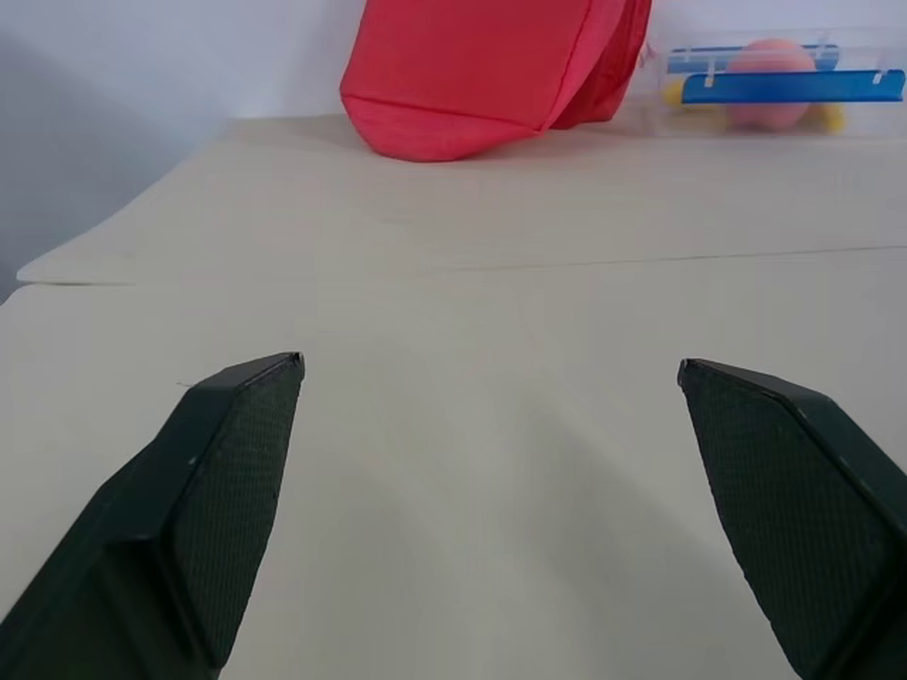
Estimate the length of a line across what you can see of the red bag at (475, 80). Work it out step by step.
True span: about 25.4 cm
Edge pixels: (343, 80), (628, 80)
Span in the image = 628 - 343 = 285 px
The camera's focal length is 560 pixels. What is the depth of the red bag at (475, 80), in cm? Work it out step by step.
Depth = focal length * true span / span in the image = 560 * 25.4 / 285 = 49.9 cm
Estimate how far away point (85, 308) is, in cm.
25.5
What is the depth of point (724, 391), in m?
0.087
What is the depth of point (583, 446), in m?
0.161
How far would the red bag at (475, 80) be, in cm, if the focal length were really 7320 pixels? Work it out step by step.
Depth = focal length * true span / span in the image = 7320 * 25.4 / 285 = 652.4 cm
